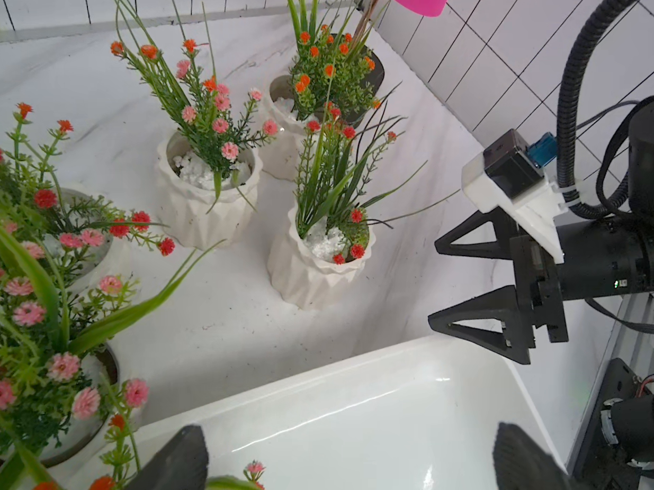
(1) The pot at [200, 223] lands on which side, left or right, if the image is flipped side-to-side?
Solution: right
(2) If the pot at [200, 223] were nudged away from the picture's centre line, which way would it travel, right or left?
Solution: left
